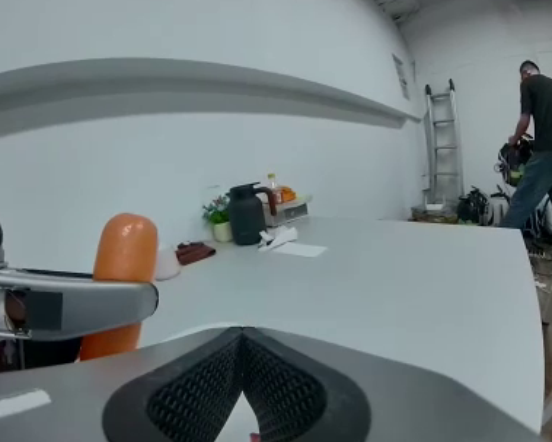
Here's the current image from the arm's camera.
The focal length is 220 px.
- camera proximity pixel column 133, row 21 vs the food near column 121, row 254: the food near column 121, row 254
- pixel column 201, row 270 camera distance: 62 cm
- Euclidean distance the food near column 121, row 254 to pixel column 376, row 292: 42 cm
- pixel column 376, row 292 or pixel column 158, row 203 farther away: pixel column 158, row 203
